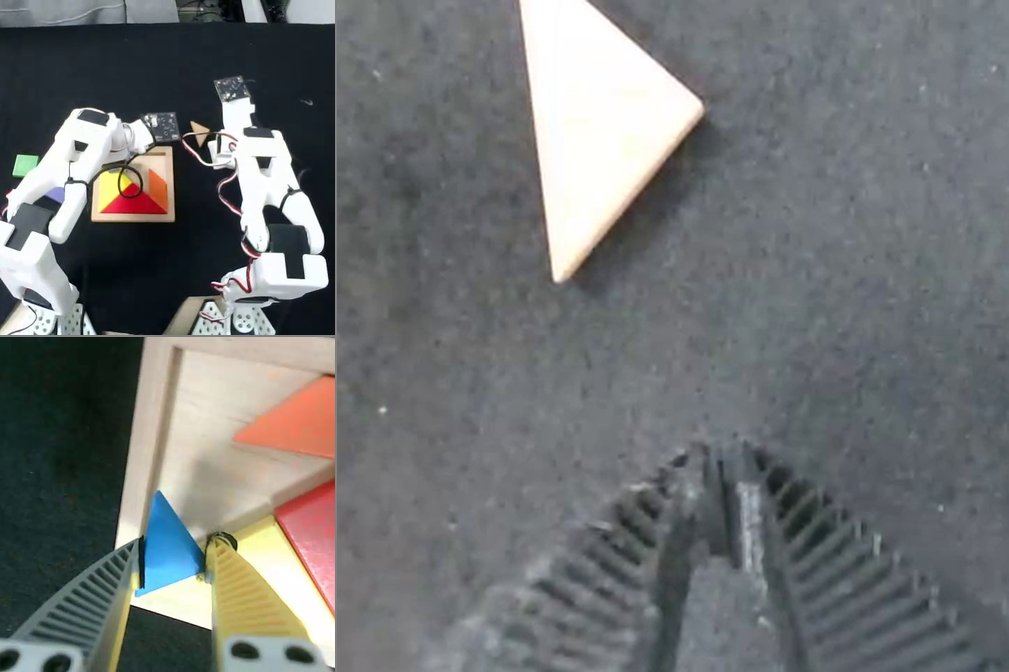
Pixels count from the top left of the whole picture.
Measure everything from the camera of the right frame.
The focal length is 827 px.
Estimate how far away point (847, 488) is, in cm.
13.9
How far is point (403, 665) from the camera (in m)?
0.14
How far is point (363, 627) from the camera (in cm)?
14.0
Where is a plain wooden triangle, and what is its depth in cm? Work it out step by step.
Position in the image: (587, 110)
Edge pixels: (534, 111), (690, 92)
Size in the image = √((690 - 534)² + (111 - 92)²) = 157 px
Physical size ≈ 2.3 cm
Depth = focal length · physical size / size in the image = 827 · 2.3 / 157 = 12.1 cm
